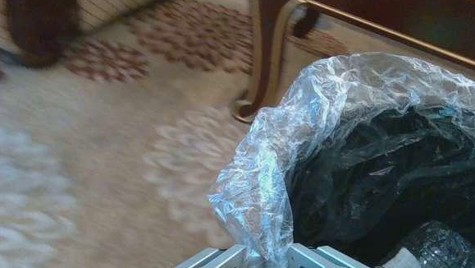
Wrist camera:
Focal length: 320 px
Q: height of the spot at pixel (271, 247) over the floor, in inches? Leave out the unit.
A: 13.2
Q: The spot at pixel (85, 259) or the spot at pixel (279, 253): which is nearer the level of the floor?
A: spot at pixel (85, 259)
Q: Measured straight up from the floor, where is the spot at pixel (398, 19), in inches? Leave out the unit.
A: 13.5
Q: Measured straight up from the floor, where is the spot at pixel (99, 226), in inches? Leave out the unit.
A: 0.0
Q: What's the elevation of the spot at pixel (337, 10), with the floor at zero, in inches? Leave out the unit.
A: 12.6
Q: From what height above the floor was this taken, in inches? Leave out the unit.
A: 19.1
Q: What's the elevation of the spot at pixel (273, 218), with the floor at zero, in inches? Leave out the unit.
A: 13.5
